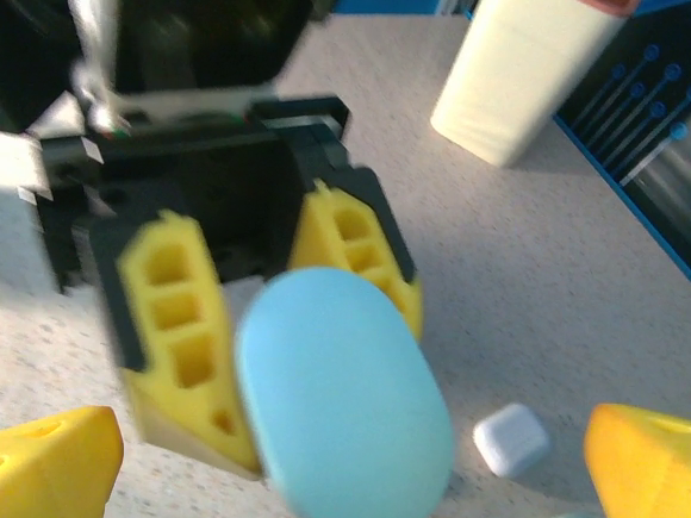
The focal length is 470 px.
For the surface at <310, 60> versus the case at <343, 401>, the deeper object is the surface at <310, 60>.
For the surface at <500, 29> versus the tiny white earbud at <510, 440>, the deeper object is the surface at <500, 29>.
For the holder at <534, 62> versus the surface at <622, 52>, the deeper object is the surface at <622, 52>.
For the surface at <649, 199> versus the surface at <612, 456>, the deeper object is the surface at <649, 199>.
